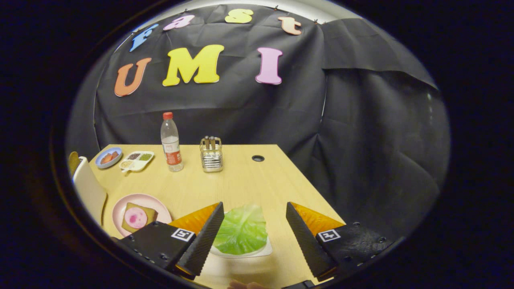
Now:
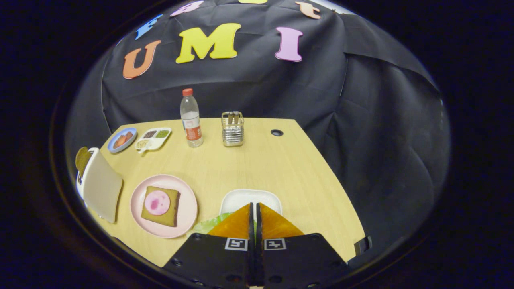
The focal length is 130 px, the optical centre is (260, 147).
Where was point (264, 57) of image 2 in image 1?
[245, 81]
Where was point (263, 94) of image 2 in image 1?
[245, 120]
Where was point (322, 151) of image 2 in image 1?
[309, 174]
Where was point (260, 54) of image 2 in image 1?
[241, 78]
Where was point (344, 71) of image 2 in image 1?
[325, 90]
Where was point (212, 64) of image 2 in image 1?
[196, 89]
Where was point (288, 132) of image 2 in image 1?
[270, 157]
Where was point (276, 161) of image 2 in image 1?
[256, 186]
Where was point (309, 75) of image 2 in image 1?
[289, 97]
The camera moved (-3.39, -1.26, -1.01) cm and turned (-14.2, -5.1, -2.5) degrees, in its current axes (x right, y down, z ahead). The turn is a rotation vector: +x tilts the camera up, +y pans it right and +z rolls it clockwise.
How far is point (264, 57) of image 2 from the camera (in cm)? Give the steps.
In image 1: (245, 81)
Lens distortion: too large to triangulate
Depth by eye ≈ 57.1 cm
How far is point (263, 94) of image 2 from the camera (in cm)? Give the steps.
In image 1: (245, 120)
Lens distortion: too large to triangulate
Depth by eye ≈ 74.6 cm
